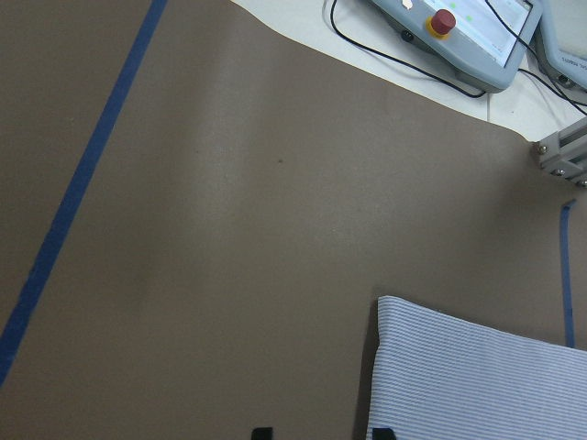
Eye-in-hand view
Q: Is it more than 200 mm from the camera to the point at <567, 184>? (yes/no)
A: Yes
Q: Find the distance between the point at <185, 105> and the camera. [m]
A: Approximately 0.304 m
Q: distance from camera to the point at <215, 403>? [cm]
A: Approximately 25.0 cm
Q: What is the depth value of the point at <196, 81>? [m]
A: Approximately 0.314 m
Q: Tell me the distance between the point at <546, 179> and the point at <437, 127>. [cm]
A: Approximately 12.5 cm
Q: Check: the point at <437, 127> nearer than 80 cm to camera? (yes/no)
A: Yes
